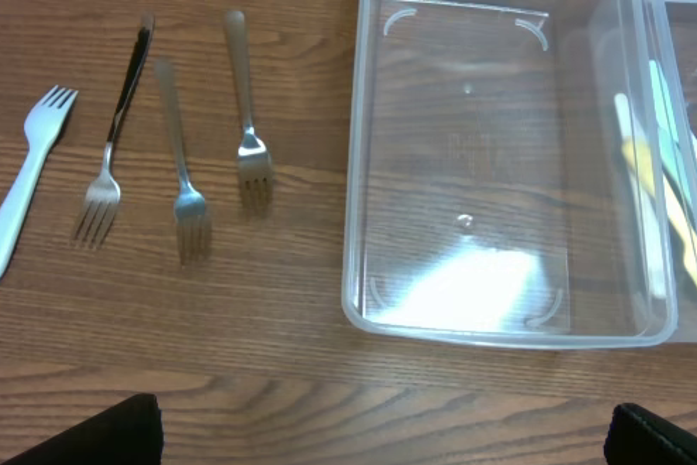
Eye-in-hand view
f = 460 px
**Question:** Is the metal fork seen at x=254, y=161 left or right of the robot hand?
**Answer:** left

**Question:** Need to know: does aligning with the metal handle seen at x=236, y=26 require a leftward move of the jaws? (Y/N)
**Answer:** Y

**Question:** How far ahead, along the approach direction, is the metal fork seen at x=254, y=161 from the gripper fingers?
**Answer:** 0.277 metres

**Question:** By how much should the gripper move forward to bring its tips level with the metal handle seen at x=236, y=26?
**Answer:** 0.360 metres

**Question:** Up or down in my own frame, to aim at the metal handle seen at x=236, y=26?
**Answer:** up

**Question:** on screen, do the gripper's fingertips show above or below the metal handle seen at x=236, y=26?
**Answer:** below

